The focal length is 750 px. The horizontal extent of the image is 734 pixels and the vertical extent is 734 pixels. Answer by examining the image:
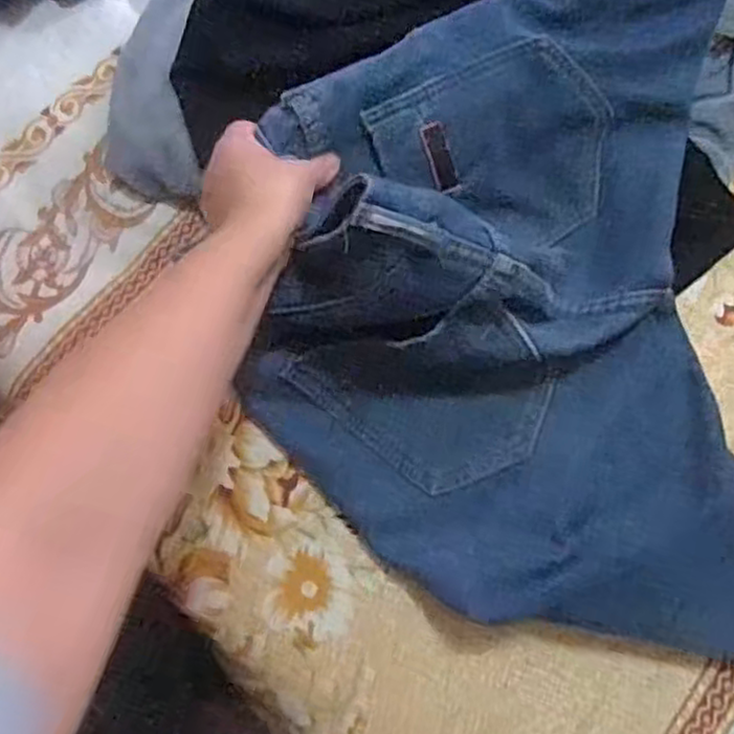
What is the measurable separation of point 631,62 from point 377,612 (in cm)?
41.5

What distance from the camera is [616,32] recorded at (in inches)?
20.30

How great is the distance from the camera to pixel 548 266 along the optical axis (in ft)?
1.732

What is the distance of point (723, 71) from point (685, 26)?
6.9cm

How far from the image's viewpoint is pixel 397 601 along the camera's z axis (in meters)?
0.499

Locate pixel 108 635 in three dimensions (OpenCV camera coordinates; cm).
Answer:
(-10.4, 10.7, 30.7)

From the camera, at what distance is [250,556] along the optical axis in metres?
0.505

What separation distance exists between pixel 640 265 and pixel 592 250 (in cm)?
3.6

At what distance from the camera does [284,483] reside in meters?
0.511

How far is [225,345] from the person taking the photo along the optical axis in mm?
376

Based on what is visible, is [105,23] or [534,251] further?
[105,23]

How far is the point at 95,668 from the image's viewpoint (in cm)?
29.9

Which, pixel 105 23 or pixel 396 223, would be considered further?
pixel 105 23

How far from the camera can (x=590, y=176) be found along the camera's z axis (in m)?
0.538

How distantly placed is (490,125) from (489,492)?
9.82 inches

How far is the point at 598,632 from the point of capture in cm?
49.7

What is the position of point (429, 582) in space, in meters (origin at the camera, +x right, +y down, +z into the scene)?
(0.040, 0.139, 0.500)

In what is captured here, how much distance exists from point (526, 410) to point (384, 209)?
20.5cm

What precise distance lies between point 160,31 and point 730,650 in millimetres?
577

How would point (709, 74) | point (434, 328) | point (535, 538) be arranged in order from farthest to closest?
point (709, 74) → point (535, 538) → point (434, 328)

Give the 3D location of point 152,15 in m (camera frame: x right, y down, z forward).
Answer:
(-0.167, -0.274, 0.556)

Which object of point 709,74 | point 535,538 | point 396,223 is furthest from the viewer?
point 709,74
